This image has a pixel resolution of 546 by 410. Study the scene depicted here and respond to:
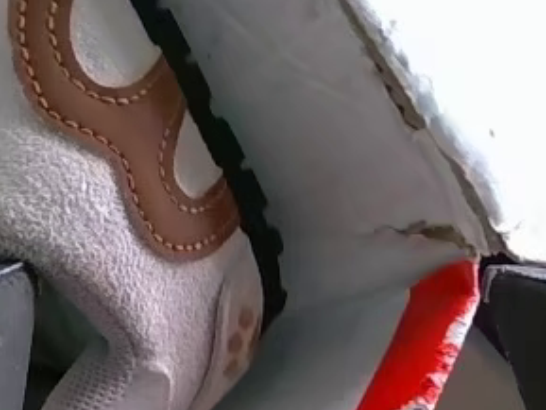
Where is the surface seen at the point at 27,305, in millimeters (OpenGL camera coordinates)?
(-31, -12, -90)

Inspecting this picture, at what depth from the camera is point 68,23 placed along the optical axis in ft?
0.35

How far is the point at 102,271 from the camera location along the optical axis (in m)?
0.10

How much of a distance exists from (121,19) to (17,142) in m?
0.03

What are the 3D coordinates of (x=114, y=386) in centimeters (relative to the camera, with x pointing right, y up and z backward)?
(-2.2, -2.5, -10.2)

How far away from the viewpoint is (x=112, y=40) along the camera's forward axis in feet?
0.37

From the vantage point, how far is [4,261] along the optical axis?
93mm

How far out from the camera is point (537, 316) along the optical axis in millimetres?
94

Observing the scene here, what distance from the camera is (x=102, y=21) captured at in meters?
0.11

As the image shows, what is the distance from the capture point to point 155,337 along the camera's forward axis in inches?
4.14

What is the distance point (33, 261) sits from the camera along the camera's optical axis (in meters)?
0.10

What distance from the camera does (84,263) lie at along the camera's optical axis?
9.8cm

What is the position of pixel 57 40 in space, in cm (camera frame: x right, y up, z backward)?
(-3.0, 2.3, -10.4)
